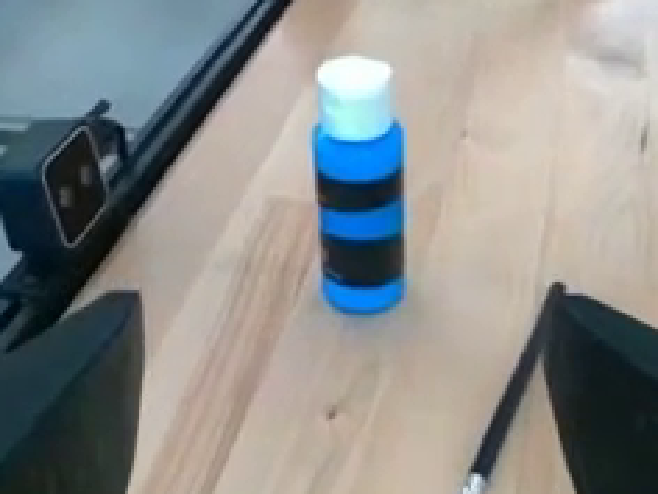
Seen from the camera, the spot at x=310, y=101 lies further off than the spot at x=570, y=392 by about 41 centimeters.
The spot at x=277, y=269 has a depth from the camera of 40 centimeters.
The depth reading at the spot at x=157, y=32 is 267 centimeters.
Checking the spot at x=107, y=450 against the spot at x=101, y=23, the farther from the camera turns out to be the spot at x=101, y=23.
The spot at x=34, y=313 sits 37 centimeters from the camera.
